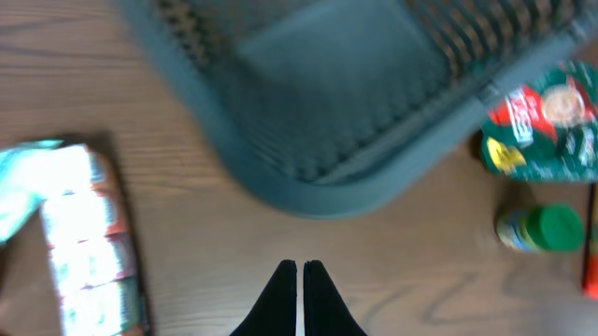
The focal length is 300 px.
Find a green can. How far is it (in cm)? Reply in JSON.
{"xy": [543, 229], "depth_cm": 39.9}
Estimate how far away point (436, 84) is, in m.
0.49
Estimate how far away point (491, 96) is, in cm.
19.8
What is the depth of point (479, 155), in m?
0.51
